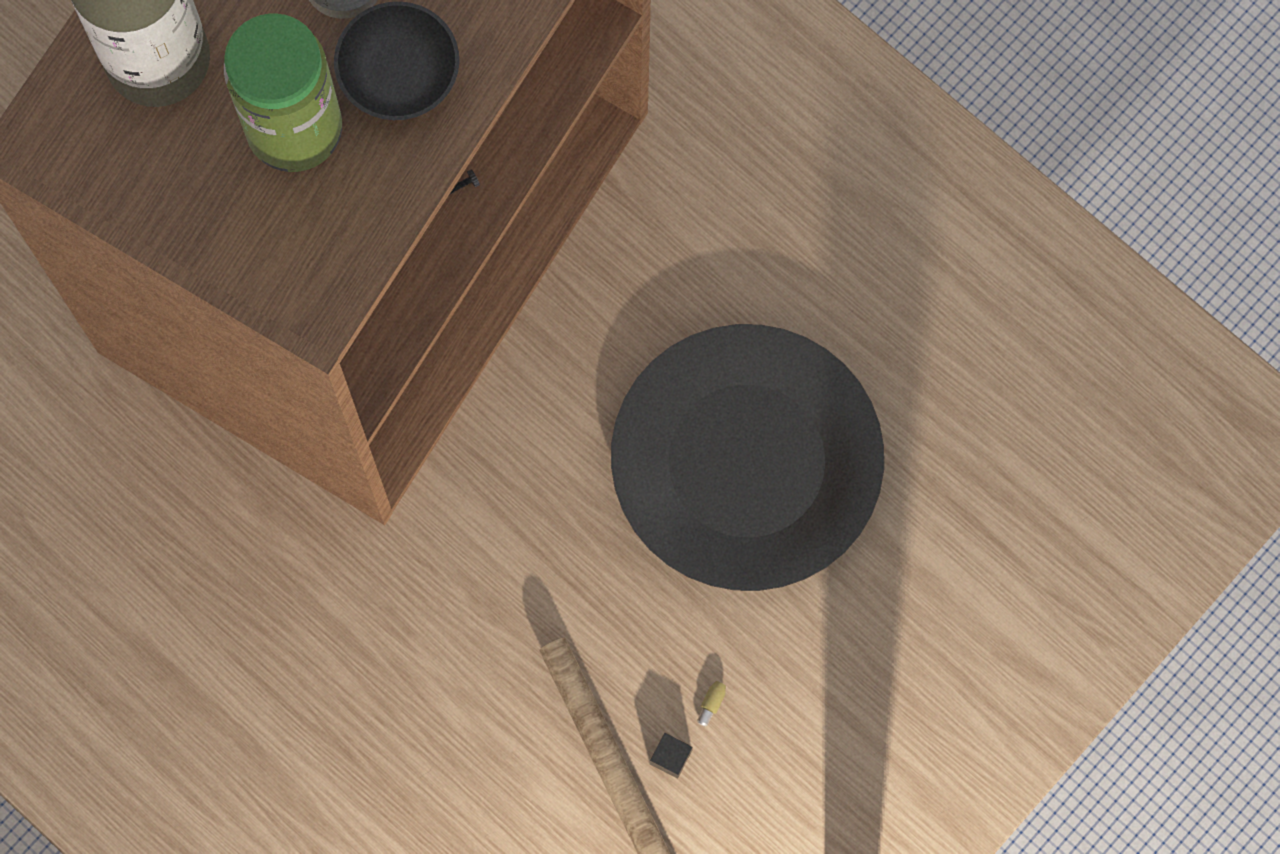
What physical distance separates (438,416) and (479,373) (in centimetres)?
5.3

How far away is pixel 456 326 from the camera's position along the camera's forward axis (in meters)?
2.699

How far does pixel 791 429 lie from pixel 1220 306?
87.0cm

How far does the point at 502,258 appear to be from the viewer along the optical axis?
2714 millimetres

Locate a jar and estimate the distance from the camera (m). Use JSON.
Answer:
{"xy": [283, 92], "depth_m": 2.048}

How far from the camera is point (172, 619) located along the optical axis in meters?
2.651

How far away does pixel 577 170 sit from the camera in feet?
8.965

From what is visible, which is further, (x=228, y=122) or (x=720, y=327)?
(x=720, y=327)

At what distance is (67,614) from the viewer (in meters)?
2.652

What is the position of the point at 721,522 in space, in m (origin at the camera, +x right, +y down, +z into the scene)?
(0.071, 0.083, 2.669)

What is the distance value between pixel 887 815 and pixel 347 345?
72.6 centimetres

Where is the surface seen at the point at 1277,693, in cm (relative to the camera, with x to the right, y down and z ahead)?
(67.9, 28.4, 328.6)

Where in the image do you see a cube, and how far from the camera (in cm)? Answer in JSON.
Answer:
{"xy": [671, 755], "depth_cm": 260.0}

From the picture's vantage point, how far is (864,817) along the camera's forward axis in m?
2.616

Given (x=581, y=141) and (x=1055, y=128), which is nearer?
(x=581, y=141)

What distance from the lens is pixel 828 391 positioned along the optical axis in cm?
268.8

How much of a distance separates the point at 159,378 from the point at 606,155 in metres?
0.442

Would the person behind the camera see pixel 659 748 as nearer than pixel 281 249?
No

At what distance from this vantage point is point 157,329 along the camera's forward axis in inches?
94.47
